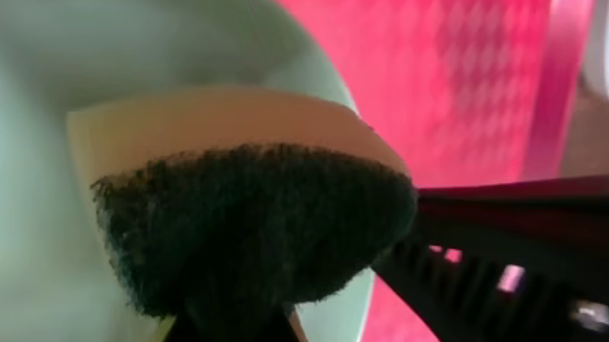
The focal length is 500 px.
Prompt: depth of the surface at (226,41)
Use centimeters.
Response: From the lens, the surface at (226,41) is about 11.2 centimetres away.

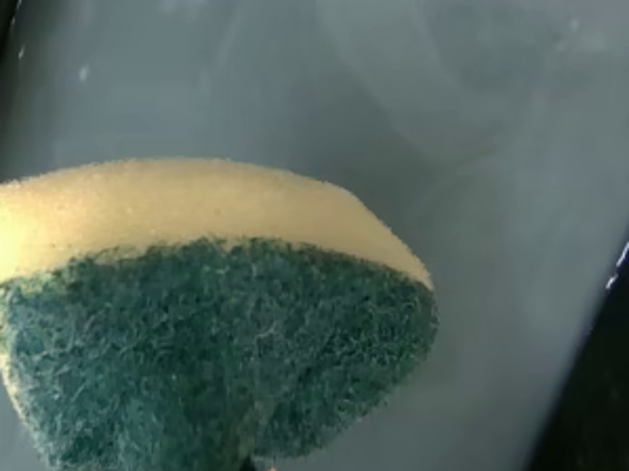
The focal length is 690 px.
Prompt: depth of the surface at (186,129)
Use centimeters.
Response: From the lens, the surface at (186,129) is about 16.4 centimetres away.

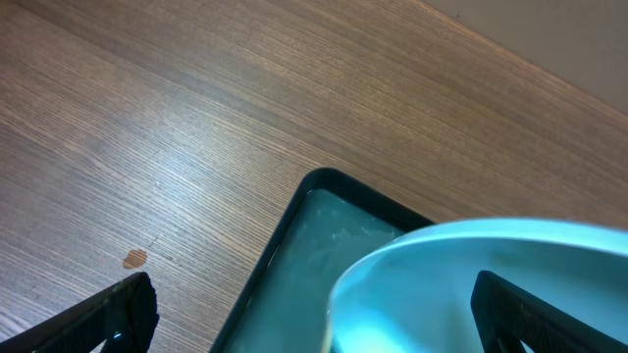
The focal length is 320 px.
Prompt: depth of the surface at (128,322)
Use centimeters.
Response: From the lens, the surface at (128,322) is about 8.3 centimetres away.

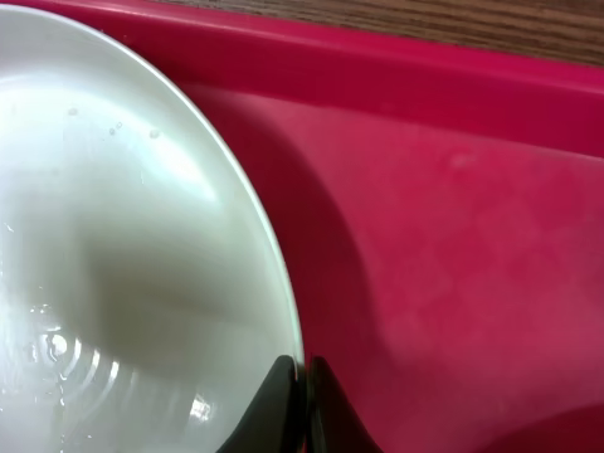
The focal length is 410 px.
Prompt: depth of the surface at (176,165)
Use centimeters.
Response: From the lens, the surface at (176,165) is about 11.3 centimetres away.

